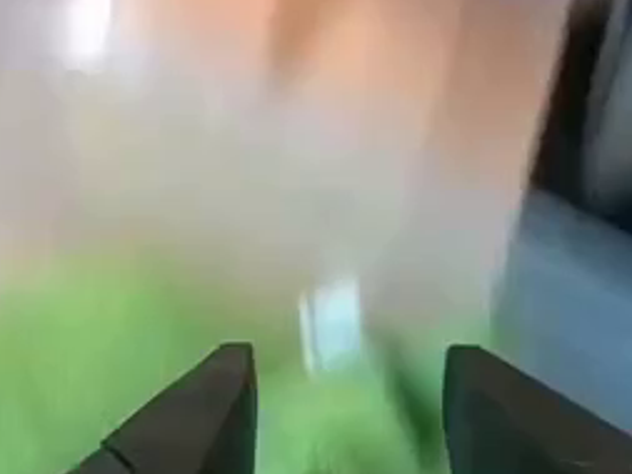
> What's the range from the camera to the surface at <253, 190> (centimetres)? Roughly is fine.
The camera is 31 centimetres from the surface at <253, 190>.
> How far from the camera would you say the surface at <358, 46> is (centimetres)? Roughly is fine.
Its depth is about 34 centimetres.
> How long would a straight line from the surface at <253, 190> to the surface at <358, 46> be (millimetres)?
Somewhere around 78 millimetres.
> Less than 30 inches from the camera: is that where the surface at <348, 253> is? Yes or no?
Yes.
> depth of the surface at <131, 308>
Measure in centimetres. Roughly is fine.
Roughly 26 centimetres.
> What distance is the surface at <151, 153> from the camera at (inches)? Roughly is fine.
The surface at <151, 153> sits about 12 inches away.
